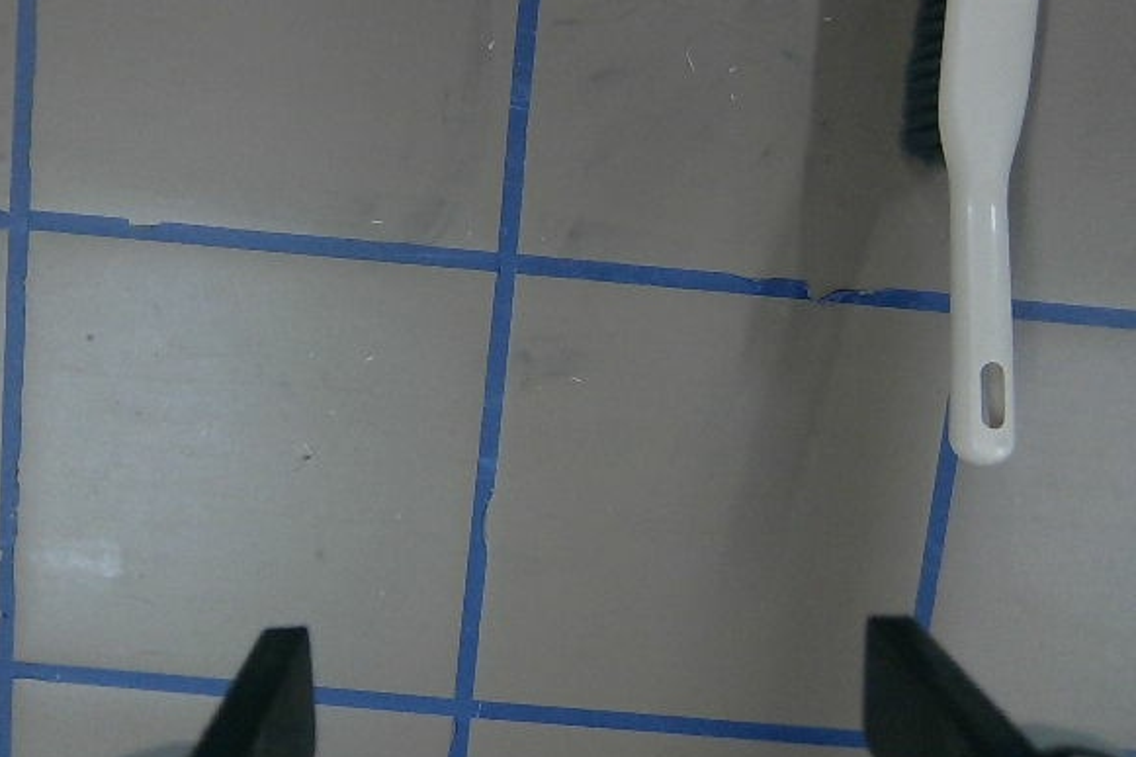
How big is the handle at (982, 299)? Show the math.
Real size ≈ 12.5 cm
Endpoints: (982, 175), (982, 464)
Apparent size = 464 − 175 = 289 px
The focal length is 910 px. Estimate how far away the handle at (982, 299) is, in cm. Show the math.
Depth = focal length × real size ÷ apparent size = 910 × 12.5 ÷ 289 = 39.4 cm
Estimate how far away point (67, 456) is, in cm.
46.6
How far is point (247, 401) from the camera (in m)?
0.46
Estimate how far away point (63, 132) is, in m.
0.45
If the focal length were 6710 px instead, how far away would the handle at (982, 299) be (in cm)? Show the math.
Depth = focal length × real size ÷ apparent size = 6710 × 12.5 ÷ 289 = 290.2 cm
